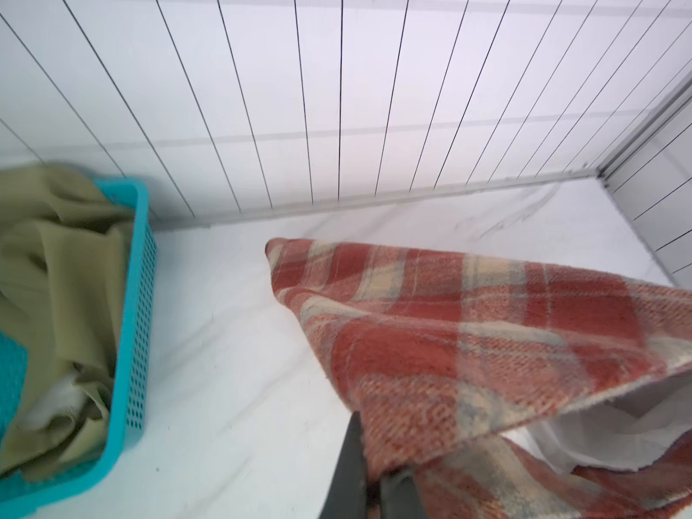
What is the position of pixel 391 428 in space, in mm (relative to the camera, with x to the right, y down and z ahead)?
(10, 35, 64)

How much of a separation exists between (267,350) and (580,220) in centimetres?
63.9

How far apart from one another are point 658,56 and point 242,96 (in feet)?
2.221

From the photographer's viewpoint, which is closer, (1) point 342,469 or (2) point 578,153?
(1) point 342,469

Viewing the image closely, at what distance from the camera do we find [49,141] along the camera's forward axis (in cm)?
39.8

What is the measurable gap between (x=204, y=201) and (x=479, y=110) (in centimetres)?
49.6

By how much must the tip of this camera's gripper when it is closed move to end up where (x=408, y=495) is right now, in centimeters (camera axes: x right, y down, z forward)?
(0.7, -0.2, -3.3)

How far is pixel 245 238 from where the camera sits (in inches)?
19.41

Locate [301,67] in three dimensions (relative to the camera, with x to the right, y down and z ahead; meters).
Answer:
(-0.056, -0.231, 0.378)

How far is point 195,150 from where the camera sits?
44.8cm

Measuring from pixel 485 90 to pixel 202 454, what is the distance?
0.627 meters

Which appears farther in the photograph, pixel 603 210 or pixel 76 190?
pixel 603 210

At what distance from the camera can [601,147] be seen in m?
0.621

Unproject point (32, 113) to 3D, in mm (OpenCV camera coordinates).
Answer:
(-369, -162, 368)

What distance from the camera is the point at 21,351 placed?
1.138 ft

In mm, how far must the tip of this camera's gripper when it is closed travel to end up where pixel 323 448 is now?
329

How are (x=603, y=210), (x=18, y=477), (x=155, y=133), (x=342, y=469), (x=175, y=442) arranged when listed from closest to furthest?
(x=342, y=469) < (x=18, y=477) < (x=175, y=442) < (x=155, y=133) < (x=603, y=210)

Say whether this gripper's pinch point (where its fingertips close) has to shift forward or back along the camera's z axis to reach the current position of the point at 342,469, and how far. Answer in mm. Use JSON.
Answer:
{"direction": "back", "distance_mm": 24}

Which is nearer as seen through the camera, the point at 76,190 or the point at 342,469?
the point at 342,469

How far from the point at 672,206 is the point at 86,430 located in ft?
3.232

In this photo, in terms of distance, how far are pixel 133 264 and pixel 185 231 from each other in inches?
5.49

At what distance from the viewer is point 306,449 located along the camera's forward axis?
370 millimetres

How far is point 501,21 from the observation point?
0.373 meters

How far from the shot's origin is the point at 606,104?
524 mm

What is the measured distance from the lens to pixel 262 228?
0.503 m

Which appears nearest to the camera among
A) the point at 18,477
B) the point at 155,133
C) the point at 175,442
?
the point at 18,477

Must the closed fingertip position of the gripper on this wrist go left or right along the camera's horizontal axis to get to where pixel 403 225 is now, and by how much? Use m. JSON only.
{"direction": "right", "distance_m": 0.100}
